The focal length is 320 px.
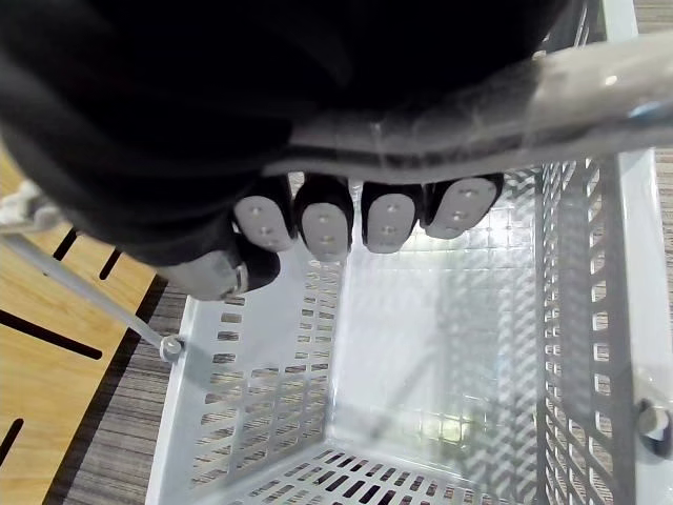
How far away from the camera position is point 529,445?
0.280 metres

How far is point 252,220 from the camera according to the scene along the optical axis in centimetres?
8.9

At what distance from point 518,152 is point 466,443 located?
12.58 inches

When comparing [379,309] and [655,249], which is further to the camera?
[379,309]

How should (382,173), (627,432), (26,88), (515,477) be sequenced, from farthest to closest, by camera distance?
(515,477), (627,432), (382,173), (26,88)

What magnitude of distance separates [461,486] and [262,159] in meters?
0.344

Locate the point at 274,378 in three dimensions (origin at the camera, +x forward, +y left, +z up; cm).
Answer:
(27.5, 4.6, -9.8)

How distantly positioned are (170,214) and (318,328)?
0.282 meters

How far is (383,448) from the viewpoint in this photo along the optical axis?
12.59 inches

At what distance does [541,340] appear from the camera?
0.962 feet

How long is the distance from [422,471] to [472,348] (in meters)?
0.125

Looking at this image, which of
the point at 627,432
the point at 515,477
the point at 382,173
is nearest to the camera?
the point at 382,173

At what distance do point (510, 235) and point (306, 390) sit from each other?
0.259 metres

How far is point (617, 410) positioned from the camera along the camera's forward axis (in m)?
0.118

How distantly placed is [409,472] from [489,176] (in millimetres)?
306

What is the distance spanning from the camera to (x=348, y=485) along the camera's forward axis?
26.0 centimetres

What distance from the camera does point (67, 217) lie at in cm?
6.1

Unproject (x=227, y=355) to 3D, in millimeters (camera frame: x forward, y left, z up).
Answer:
(229, 72, -65)

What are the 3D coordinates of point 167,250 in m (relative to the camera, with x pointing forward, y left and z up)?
(0.076, 0.038, 0.003)

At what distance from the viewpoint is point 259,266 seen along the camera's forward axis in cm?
10.6

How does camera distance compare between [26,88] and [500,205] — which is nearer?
[26,88]

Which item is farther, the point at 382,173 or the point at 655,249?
the point at 655,249

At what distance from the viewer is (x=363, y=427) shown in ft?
1.087
